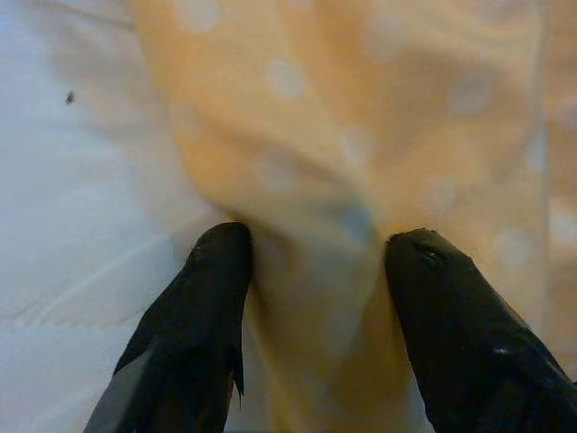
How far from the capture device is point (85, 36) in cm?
9.7

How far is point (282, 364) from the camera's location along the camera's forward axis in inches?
3.68

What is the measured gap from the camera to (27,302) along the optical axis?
8.5 cm

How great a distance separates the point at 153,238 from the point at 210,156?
0.027m

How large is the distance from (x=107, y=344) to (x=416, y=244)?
0.076 metres

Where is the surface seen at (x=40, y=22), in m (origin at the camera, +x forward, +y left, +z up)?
(0.095, 0.065, 0.051)

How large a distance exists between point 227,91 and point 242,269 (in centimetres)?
4.0

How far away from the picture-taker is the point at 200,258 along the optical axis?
0.253ft

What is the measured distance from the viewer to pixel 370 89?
0.090m

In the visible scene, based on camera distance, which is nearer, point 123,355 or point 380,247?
point 123,355

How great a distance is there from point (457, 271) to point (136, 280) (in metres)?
0.074

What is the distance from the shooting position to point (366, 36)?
0.289ft

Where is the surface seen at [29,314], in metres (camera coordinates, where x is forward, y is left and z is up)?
(0.085, 0.061, -0.022)

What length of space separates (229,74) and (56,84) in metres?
0.049

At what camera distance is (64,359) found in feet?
0.280

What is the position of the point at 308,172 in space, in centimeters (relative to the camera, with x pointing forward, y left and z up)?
(8.1, -0.4, 1.0)

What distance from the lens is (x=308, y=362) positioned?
0.302ft

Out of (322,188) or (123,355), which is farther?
(322,188)

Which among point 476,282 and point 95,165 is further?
point 95,165

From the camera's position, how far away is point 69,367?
85 millimetres

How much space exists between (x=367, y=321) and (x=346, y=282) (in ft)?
0.037
